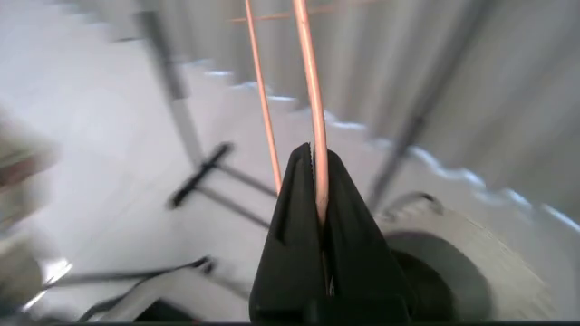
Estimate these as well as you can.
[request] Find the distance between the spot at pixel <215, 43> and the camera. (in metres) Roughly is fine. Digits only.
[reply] 1.6
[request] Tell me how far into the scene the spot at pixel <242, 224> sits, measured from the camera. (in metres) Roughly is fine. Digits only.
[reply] 1.2
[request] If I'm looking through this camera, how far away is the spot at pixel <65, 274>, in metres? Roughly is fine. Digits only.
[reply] 1.0
